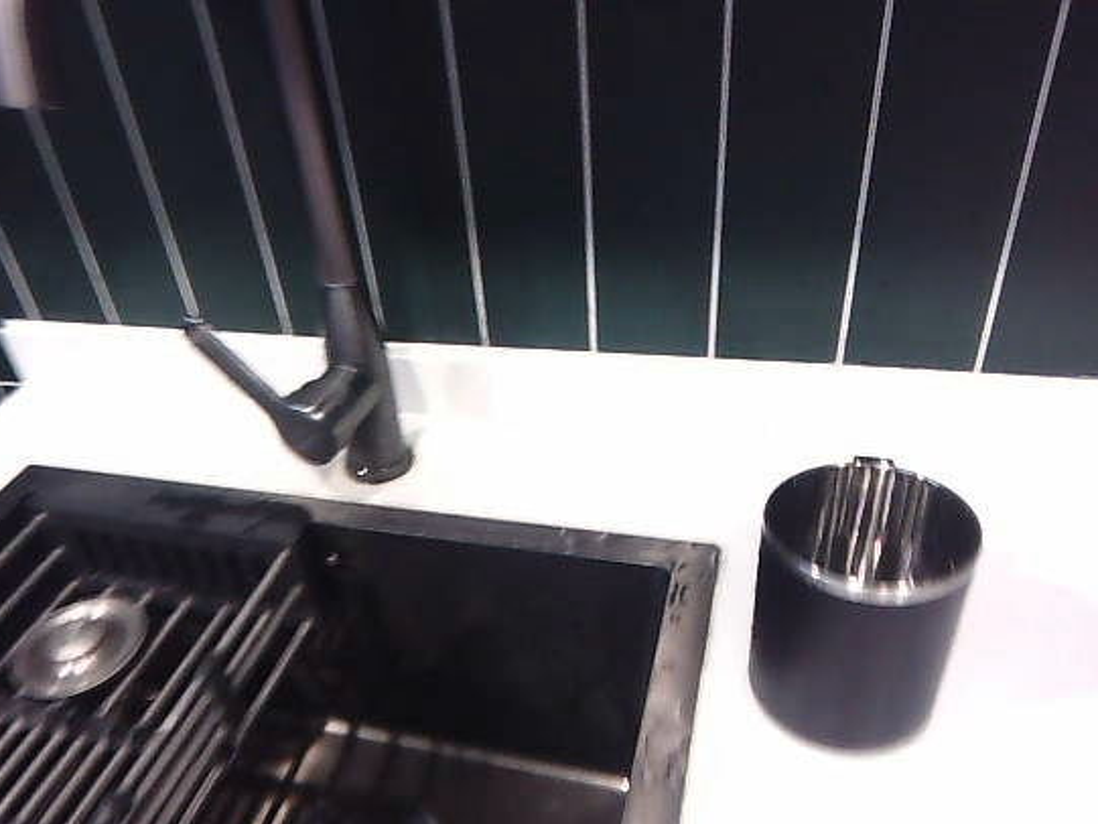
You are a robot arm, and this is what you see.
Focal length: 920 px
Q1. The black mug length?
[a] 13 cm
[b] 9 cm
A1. a

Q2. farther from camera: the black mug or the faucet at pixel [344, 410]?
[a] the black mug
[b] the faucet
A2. b

